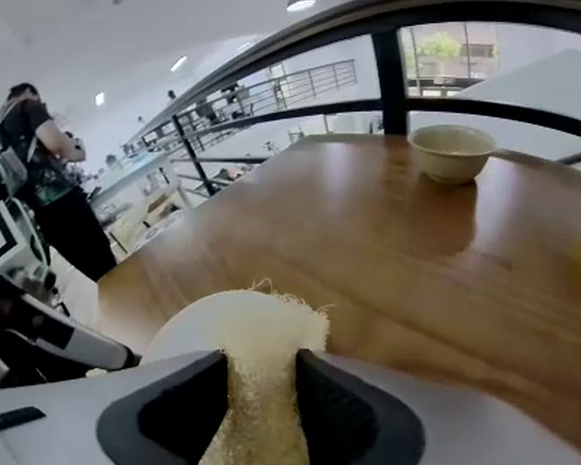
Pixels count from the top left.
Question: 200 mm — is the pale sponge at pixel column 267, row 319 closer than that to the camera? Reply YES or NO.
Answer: YES

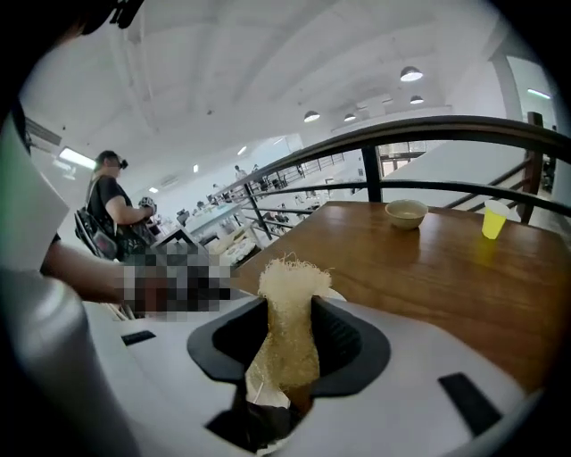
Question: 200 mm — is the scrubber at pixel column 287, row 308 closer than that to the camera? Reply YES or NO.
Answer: YES

